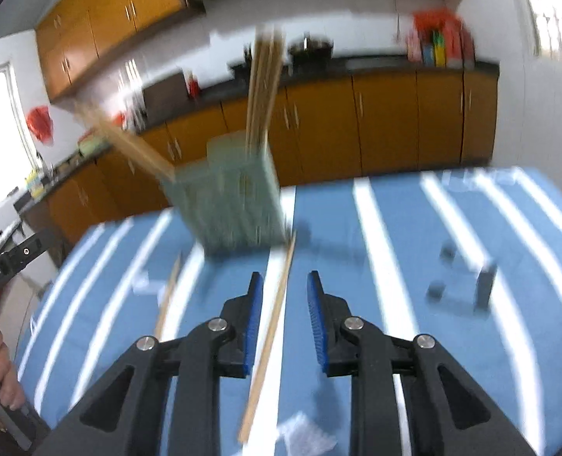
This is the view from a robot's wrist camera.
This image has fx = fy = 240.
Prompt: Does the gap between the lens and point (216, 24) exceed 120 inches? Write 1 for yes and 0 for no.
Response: 0

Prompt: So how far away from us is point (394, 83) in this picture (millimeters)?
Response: About 1097 millimeters.

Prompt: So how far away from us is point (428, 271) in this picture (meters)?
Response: The camera is 0.242 meters from point (428, 271).

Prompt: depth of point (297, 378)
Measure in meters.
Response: 0.191 meters from the camera.

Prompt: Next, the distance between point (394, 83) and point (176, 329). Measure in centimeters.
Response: About 151.3 centimeters apart.

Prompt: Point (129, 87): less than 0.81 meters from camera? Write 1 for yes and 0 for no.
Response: 0

